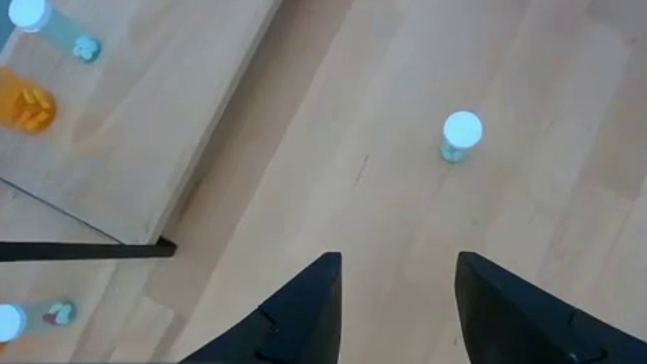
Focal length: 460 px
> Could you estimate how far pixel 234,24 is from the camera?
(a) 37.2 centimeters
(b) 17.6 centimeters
a
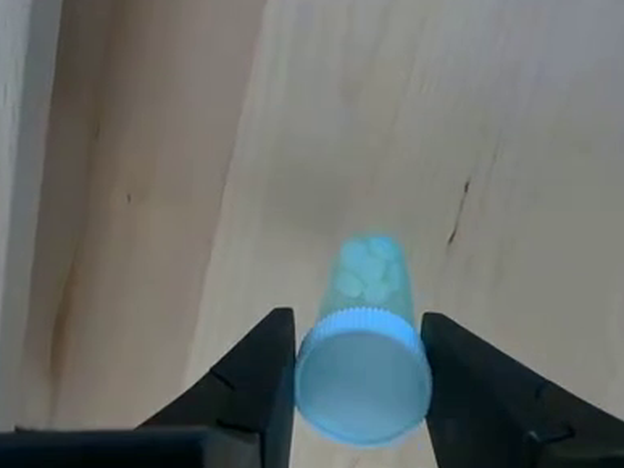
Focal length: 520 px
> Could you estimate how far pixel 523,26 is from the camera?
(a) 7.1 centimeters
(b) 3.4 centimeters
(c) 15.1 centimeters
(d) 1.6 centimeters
c
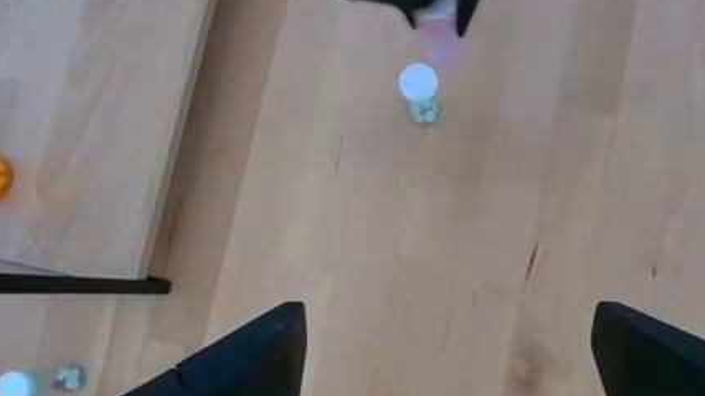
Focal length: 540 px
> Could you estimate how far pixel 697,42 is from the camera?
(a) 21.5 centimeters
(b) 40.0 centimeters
b
